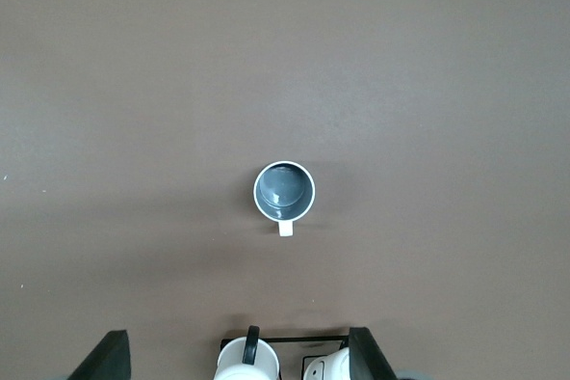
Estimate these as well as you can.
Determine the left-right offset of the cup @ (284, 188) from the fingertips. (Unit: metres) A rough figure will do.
0.05 metres to the right.
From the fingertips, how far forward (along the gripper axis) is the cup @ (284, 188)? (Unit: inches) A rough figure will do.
17 inches.
